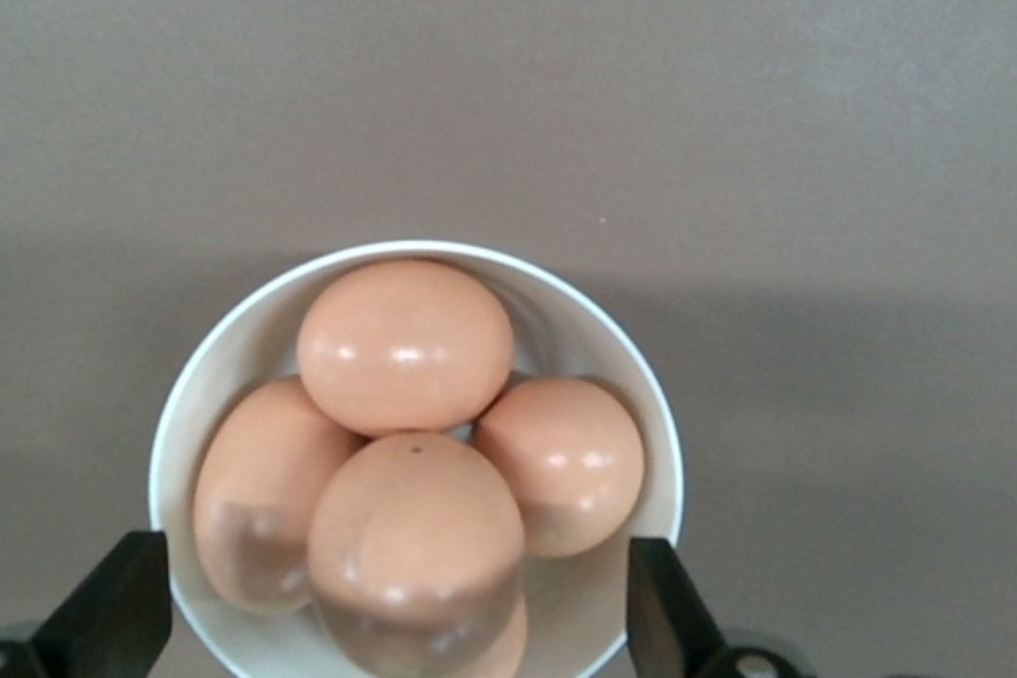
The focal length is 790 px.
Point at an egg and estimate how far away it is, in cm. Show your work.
Location: (404, 347)
Edges: (299, 357), (510, 334)
Size in pixels = sqrt((510 - 299)**2 + (357 - 334)**2) = 212 px
True size ~ 4.8 cm
Distance = focal length * true size / size in pixels = 790 * 4.8 / 212 = 17.9 cm
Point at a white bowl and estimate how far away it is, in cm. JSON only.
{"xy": [282, 658], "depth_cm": 18.4}
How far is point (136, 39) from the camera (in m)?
0.200
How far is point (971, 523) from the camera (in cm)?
23.1
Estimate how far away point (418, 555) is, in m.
0.143
